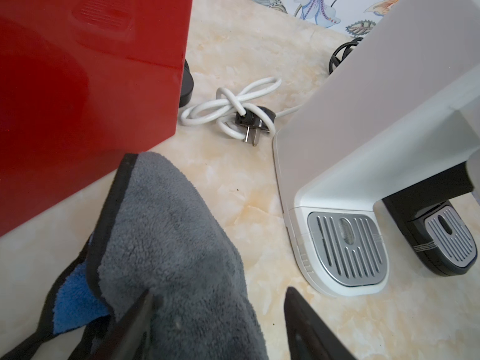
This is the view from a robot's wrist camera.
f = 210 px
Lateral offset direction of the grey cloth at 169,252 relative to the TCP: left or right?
Left for the grey cloth at 169,252.
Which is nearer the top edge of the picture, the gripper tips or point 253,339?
The gripper tips are closer to the top edge than point 253,339.
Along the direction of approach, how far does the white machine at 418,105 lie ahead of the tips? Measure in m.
Close to 0.078 m.
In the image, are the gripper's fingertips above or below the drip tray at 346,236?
The gripper's fingertips appear below the drip tray at 346,236 in the image.
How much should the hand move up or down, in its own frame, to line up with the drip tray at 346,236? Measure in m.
It's 0.064 m down in the gripper's frame.
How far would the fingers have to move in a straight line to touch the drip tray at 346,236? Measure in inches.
The gap is 7.4 in.
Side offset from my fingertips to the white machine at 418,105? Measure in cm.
I'd say 12.6 cm to the right.
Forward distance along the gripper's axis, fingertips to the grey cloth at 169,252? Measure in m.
0.010 m ahead.
